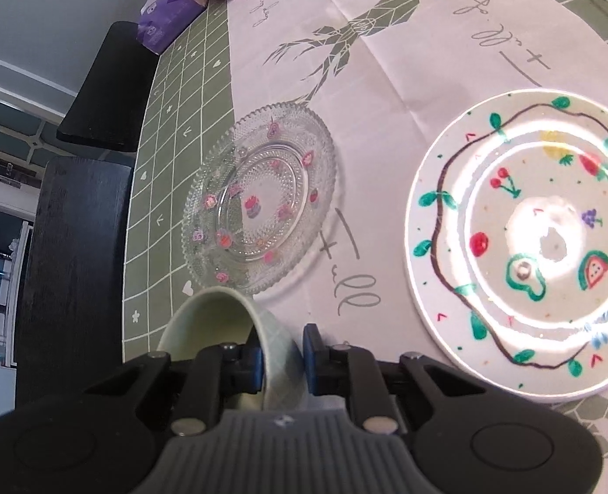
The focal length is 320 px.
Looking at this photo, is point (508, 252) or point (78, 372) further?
point (78, 372)

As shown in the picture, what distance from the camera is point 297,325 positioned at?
0.625ft

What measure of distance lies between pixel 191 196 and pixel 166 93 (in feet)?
0.87

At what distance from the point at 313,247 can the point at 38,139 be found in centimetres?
156.2

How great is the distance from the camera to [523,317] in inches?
4.53

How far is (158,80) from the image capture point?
48.4cm

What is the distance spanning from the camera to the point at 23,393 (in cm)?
23.7

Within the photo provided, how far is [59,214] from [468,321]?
1.567ft

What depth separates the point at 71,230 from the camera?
0.37 m

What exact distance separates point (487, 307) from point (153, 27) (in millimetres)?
699

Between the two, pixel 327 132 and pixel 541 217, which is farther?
pixel 327 132

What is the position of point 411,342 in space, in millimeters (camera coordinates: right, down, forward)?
(53, 46, 148)

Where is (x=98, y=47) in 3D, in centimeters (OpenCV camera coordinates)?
(-60.8, -61.3, 70.6)

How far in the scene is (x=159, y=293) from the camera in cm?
29.2

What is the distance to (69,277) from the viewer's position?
0.34 metres

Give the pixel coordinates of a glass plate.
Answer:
(260, 205)

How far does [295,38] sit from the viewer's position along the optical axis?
0.894 ft

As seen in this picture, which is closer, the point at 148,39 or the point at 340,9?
the point at 340,9

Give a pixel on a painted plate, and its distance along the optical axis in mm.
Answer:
(522,245), 123 mm
